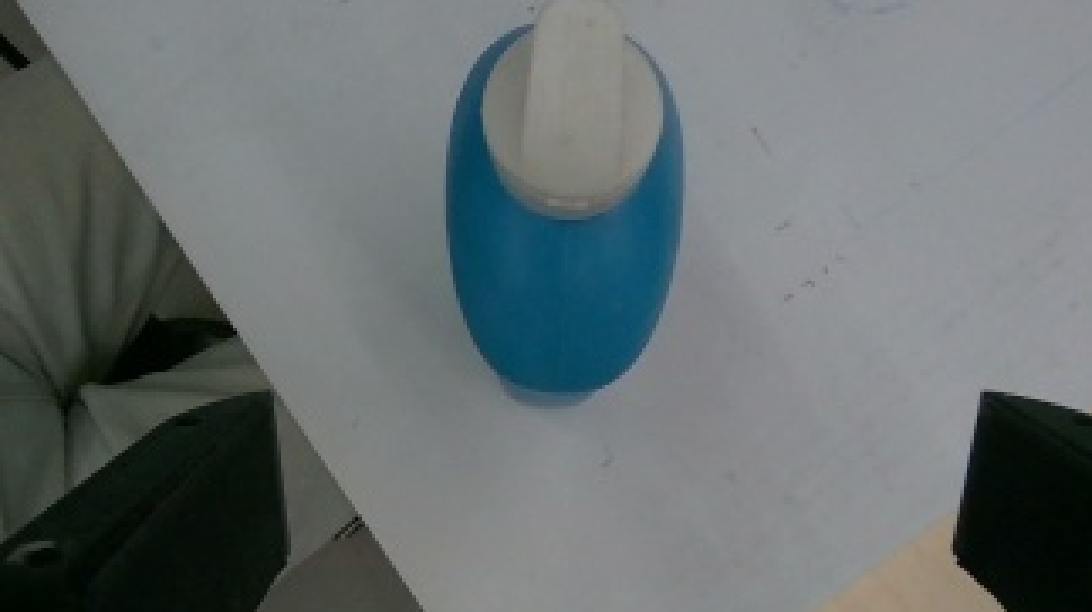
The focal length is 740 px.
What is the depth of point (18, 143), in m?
0.449
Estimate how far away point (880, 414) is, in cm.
32.1
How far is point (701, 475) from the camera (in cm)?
31.9
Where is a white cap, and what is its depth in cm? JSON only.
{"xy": [573, 109], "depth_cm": 12.4}
